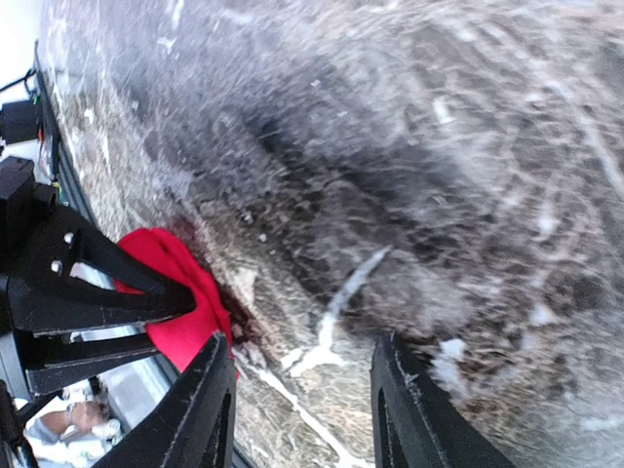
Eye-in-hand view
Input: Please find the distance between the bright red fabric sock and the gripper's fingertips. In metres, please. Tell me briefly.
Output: From the fingertips, the distance to the bright red fabric sock comes to 0.071 m.
